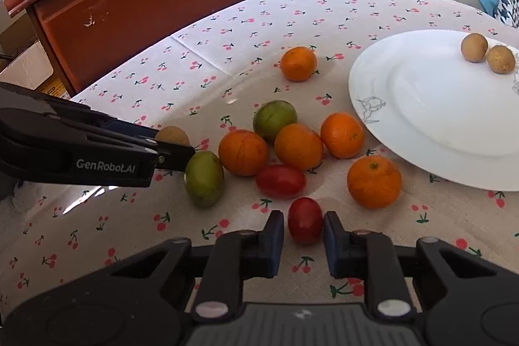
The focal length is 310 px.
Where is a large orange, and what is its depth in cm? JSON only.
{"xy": [374, 178], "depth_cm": 16.2}
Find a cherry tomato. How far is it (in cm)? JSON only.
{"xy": [305, 214], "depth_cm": 16.0}
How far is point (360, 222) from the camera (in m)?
0.17
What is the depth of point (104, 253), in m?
0.17
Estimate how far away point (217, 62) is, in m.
0.31
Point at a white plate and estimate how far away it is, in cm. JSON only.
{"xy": [473, 126], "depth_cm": 20.1}
